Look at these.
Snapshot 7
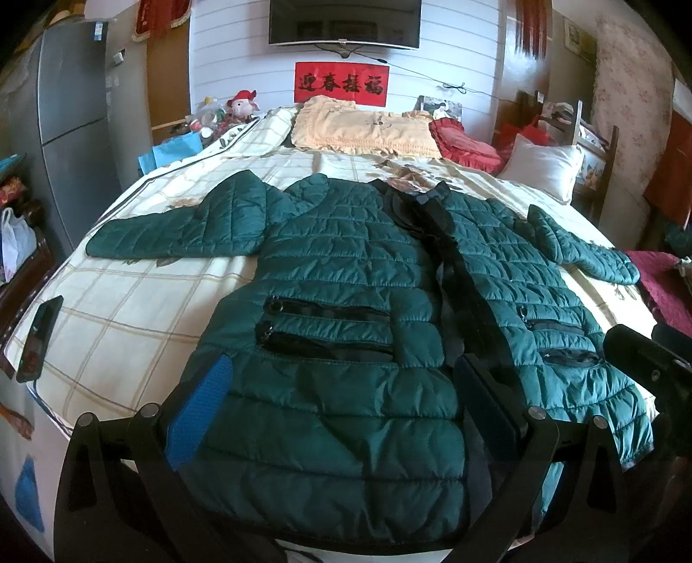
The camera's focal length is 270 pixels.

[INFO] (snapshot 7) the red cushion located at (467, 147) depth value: 98.2 cm
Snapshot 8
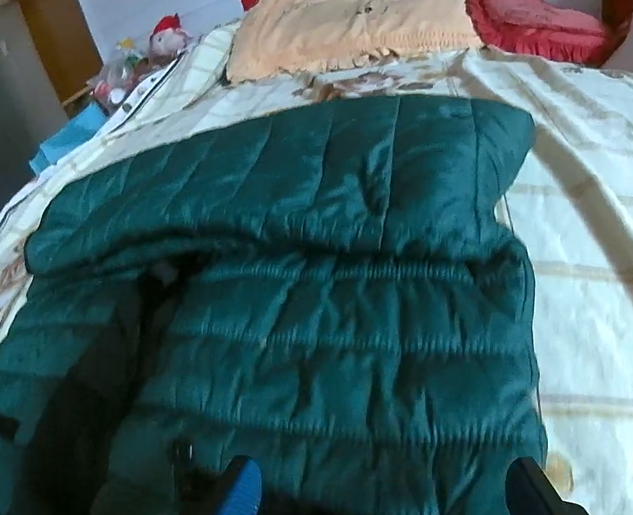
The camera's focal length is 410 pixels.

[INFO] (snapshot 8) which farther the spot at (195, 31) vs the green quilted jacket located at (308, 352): the spot at (195, 31)
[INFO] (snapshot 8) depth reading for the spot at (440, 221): 20.2 cm
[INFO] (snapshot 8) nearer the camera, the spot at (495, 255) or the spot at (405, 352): the spot at (405, 352)
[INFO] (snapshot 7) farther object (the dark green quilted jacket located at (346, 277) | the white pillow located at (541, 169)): the white pillow
